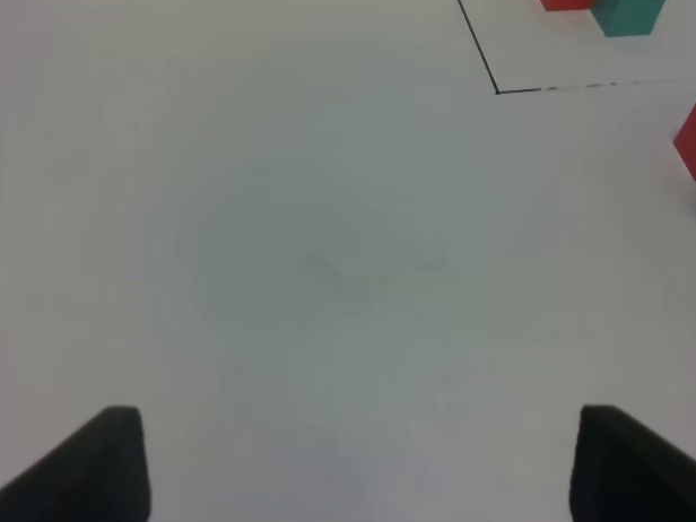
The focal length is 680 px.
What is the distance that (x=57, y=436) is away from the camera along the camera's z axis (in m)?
0.35

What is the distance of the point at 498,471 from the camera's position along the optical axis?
0.34 meters

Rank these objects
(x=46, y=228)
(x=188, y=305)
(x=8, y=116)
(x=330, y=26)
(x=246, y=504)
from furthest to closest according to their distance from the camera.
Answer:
1. (x=330, y=26)
2. (x=8, y=116)
3. (x=46, y=228)
4. (x=188, y=305)
5. (x=246, y=504)

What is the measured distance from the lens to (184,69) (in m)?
0.53

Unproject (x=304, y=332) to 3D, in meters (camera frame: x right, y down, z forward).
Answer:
(-0.025, 0.041, 0.388)

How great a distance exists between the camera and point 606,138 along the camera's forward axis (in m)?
0.49

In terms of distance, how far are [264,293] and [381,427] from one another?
0.11 m

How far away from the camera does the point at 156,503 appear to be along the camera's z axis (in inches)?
12.88

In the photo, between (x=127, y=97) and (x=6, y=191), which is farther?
(x=127, y=97)

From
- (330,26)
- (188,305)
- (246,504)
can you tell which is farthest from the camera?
(330,26)

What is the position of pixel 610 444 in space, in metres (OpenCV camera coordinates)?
(0.041, 0.029, 0.109)

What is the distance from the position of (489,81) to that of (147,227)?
0.919 feet

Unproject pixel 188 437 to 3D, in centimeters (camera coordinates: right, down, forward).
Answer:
(-8.1, 8.9, 34.8)

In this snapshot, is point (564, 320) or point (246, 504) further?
point (564, 320)

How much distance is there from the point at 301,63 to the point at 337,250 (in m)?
0.19

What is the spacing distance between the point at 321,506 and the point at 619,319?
0.20m

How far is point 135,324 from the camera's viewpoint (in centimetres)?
38.8

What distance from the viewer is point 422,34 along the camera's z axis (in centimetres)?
56.4

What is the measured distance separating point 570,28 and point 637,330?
0.958ft

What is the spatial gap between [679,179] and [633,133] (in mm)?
49

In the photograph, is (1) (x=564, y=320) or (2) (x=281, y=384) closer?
(2) (x=281, y=384)

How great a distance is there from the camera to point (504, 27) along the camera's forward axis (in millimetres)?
573

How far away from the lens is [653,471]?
0.316ft
